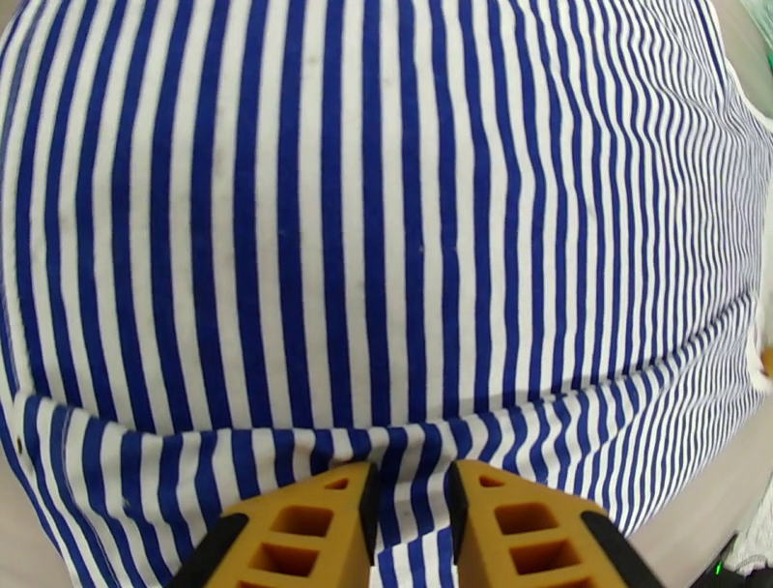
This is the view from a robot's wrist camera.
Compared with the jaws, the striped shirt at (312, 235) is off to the left.
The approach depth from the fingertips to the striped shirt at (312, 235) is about 2.2cm.
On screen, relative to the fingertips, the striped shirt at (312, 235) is higher.
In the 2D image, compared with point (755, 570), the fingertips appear higher.
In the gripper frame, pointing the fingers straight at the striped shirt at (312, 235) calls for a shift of 2.0cm to the left and 5.5cm up.
